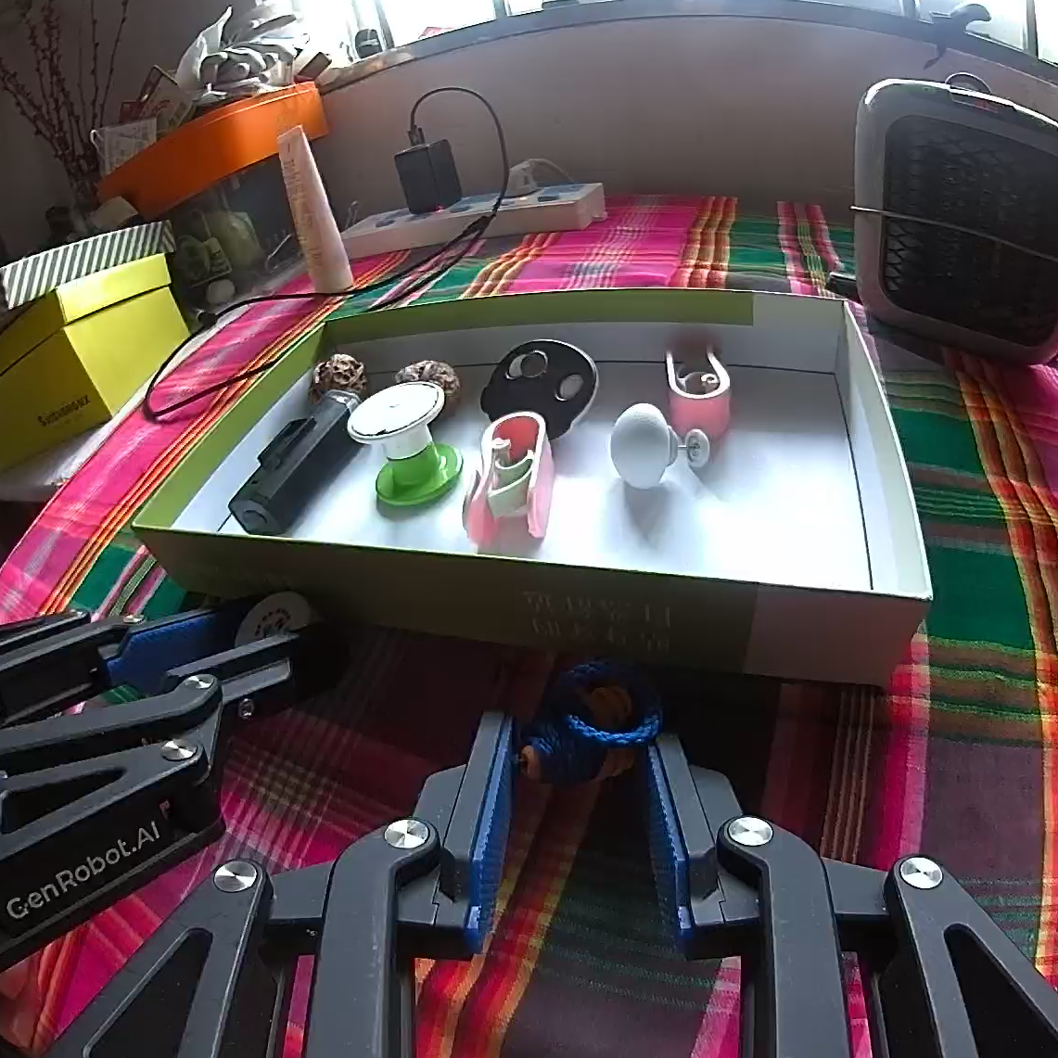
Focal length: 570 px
What's the actual width across the white ball at [643, 446]? Measure in centimetres. 2cm
checking depth order, the white ball at [643, 446] or the yellow box at [128, 329] nearer the camera? the white ball
